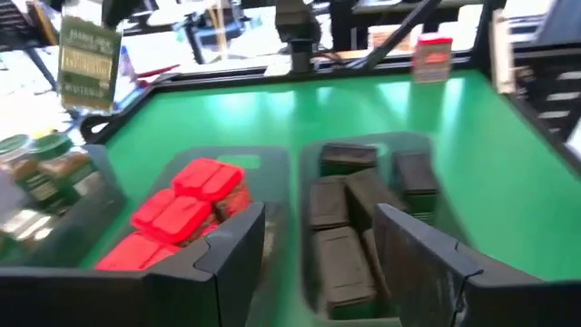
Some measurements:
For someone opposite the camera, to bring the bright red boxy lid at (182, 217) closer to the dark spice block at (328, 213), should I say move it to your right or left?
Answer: left
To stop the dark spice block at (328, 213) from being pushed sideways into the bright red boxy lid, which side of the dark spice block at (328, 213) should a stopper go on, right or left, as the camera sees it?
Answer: left
